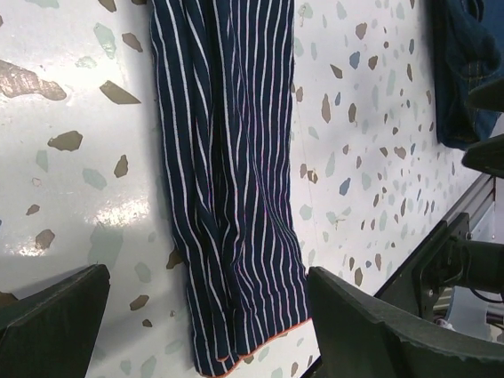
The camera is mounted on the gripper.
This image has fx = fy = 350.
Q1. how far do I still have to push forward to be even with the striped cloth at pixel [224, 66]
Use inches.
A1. 2.7 in.

